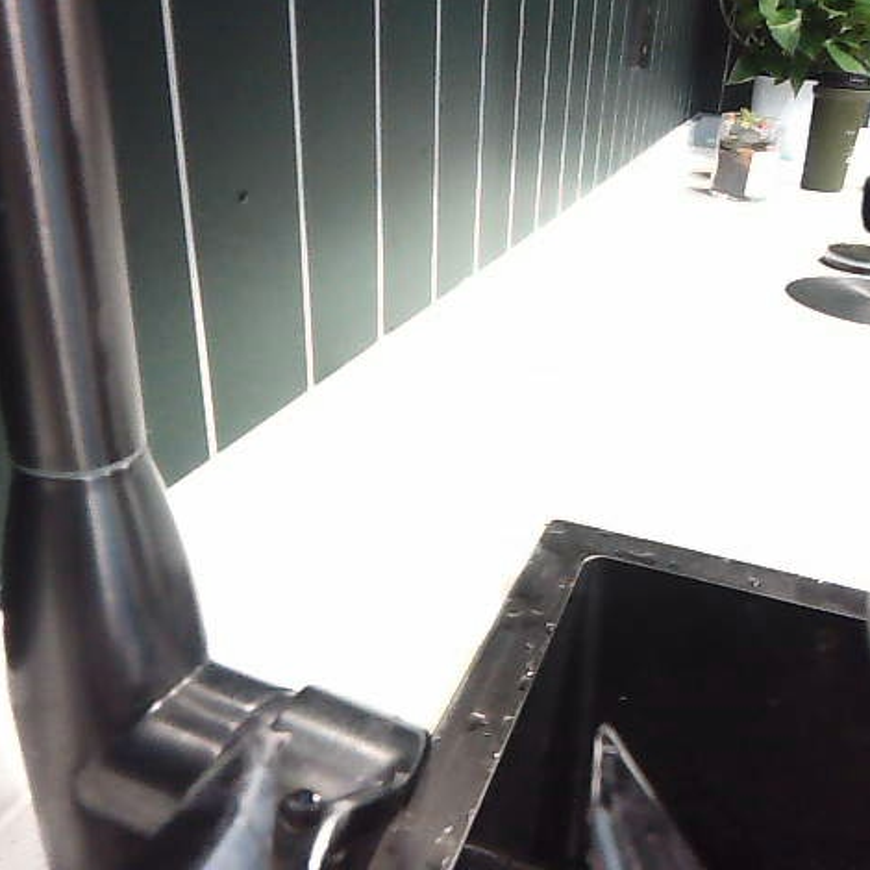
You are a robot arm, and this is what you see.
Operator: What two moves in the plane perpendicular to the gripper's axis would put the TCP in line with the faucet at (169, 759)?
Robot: left by 63 mm, down by 66 mm
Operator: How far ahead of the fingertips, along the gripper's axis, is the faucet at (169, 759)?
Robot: 55 mm
